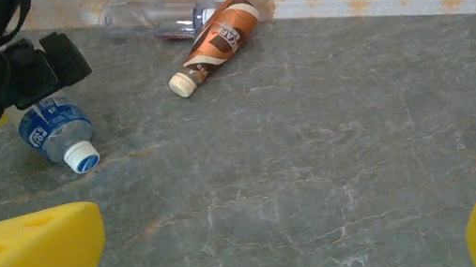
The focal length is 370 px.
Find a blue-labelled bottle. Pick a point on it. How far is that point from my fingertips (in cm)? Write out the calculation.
Where the fingertips would meet: at (285, 218), depth: about 9.3 cm
Blue-labelled bottle: at (53, 129), depth: about 40.5 cm
Forward = object depth - fingertip depth = 40.5 - 9.3 = 31.2 cm
Right of the fingertips: about -25.6 cm
Down from the fingertips: about 1.9 cm
Straight-line distance = sqrt(forward^2 + right^2 + down^2) = sqrt(31.2^2 + (-25.6)^2 + 1.9^2) = 40.4 cm
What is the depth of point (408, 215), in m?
0.37
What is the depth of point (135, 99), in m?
0.50
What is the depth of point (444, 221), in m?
0.36
